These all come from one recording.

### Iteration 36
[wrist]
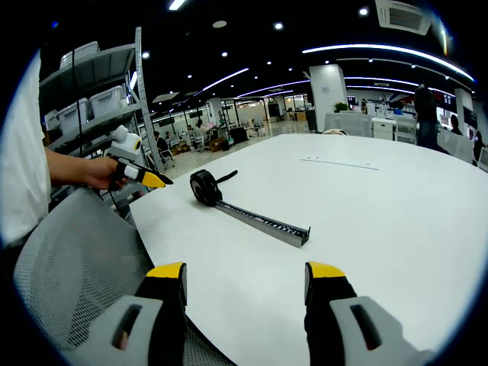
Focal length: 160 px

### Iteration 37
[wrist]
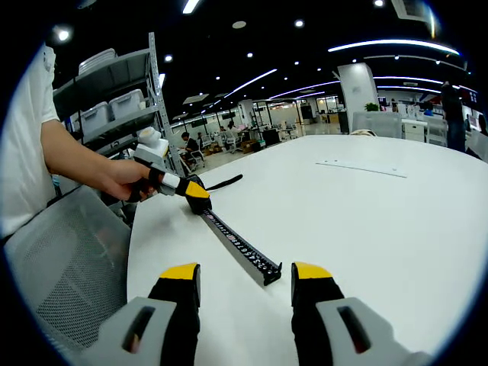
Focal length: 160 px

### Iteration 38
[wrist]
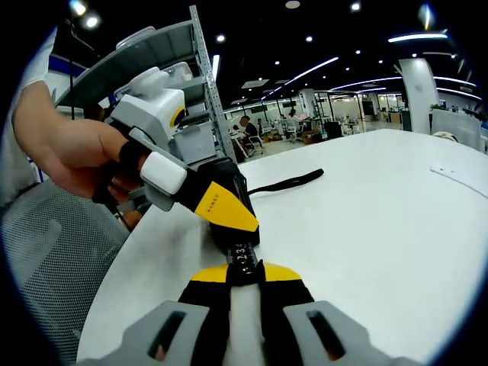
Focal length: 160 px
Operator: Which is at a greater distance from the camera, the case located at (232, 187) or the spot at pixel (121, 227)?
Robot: spot at pixel (121, 227)
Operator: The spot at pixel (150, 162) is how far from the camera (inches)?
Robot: 4.3
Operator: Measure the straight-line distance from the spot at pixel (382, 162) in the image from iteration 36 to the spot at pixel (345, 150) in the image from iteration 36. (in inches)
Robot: 8.1
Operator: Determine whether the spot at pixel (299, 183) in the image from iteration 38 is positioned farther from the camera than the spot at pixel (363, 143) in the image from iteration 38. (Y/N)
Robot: N
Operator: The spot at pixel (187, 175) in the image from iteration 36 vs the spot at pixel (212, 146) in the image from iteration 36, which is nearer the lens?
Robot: spot at pixel (187, 175) in the image from iteration 36
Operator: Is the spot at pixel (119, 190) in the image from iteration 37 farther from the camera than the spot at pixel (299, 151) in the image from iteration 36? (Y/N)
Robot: N
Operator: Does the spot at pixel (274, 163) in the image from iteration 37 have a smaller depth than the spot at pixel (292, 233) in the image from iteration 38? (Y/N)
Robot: N
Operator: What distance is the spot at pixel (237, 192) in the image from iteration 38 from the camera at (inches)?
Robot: 5.7
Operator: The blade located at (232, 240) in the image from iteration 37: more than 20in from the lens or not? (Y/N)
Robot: N
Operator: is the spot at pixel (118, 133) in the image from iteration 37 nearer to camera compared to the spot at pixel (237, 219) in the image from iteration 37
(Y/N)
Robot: N
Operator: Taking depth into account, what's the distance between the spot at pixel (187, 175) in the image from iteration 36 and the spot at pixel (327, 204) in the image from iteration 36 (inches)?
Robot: 23.5
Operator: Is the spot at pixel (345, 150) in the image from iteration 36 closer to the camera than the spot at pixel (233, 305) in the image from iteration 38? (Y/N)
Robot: N
